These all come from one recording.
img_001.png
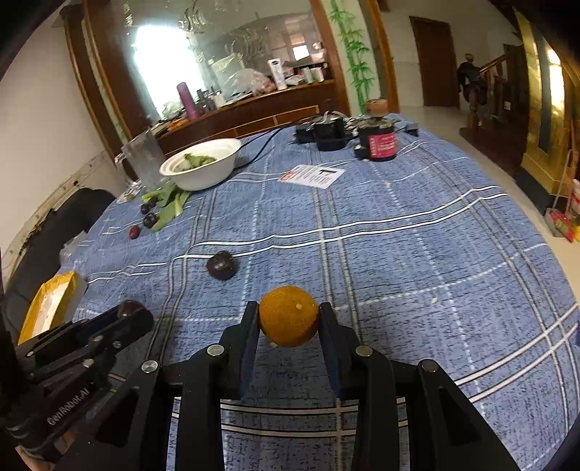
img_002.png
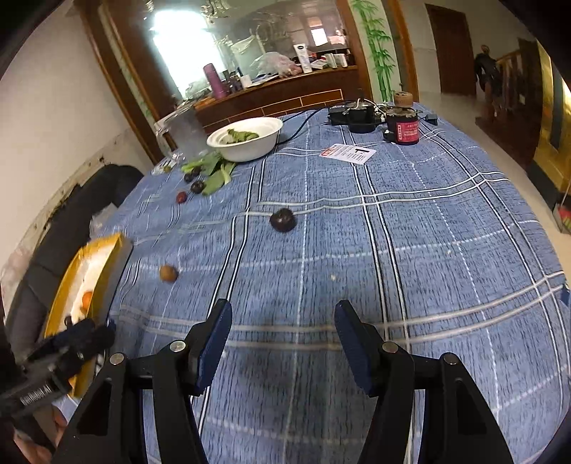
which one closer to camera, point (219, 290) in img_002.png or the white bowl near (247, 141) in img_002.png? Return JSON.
{"estimate": "point (219, 290) in img_002.png"}
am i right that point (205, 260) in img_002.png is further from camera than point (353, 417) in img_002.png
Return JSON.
{"estimate": true}
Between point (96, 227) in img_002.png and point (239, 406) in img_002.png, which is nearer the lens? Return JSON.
{"estimate": "point (239, 406) in img_002.png"}
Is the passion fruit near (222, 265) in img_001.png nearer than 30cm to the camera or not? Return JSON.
{"estimate": true}
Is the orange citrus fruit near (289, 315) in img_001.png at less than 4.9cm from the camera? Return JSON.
{"estimate": false}
